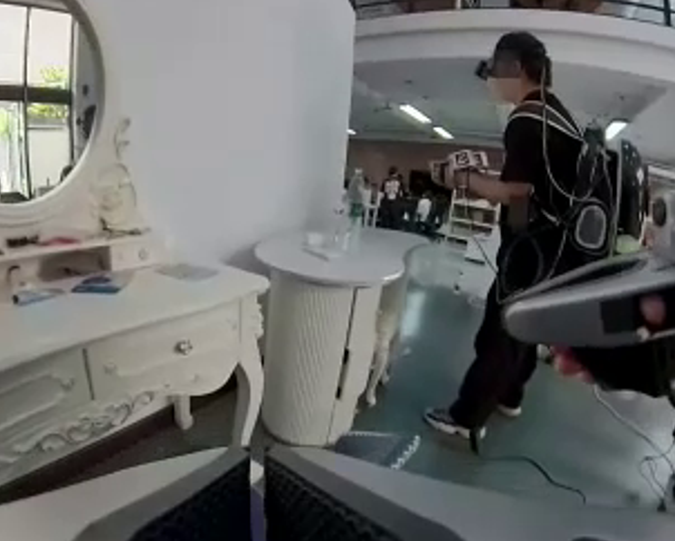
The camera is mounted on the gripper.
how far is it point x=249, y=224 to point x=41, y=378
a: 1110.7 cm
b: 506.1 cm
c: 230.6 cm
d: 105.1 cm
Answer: d
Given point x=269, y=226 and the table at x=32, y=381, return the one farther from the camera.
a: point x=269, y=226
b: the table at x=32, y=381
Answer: a
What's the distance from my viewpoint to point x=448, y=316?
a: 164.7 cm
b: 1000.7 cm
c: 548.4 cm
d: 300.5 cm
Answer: d
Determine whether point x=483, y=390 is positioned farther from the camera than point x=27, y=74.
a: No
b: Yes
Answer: b
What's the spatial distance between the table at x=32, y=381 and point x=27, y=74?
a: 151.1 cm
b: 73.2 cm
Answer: b
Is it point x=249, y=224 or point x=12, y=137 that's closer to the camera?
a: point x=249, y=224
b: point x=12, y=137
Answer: b
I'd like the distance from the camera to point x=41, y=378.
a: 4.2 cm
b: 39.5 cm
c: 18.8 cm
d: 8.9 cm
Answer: b
